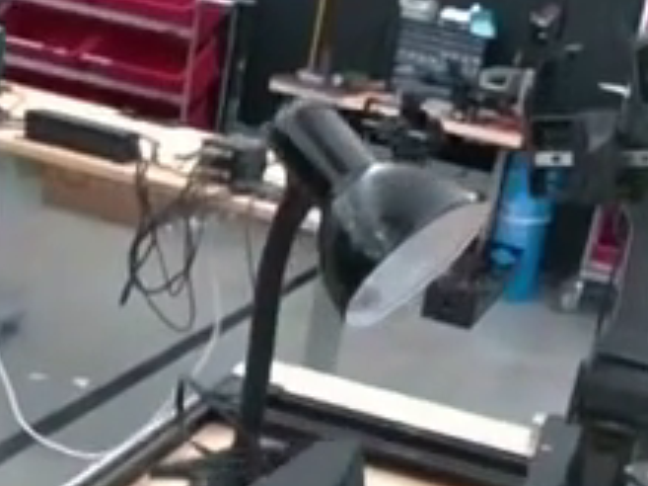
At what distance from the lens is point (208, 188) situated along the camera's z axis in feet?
7.238

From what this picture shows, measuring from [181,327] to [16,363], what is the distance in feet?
2.162

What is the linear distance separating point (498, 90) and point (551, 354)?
1335 mm

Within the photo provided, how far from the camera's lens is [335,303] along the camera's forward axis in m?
0.661

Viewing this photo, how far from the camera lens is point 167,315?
3.587 m

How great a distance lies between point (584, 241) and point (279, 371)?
11.358ft

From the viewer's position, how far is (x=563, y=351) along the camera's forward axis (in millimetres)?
3942

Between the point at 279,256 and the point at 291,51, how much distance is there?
451.2cm

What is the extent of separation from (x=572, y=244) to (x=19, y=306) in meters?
2.322

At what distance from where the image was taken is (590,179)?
1.984 ft

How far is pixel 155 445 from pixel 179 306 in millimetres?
2794

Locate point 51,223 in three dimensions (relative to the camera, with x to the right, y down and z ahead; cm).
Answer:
(-118.5, -7.3, 456.0)

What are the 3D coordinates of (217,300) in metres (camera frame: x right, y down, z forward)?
(-0.386, 0.226, 3.762)

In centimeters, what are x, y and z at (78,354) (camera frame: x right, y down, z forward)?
(-77.0, 36.4, 323.3)

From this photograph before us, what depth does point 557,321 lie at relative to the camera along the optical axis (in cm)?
434.4

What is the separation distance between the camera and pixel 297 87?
15.879 feet

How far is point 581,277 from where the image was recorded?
14.014ft

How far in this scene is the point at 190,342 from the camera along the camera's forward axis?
347.0 centimetres
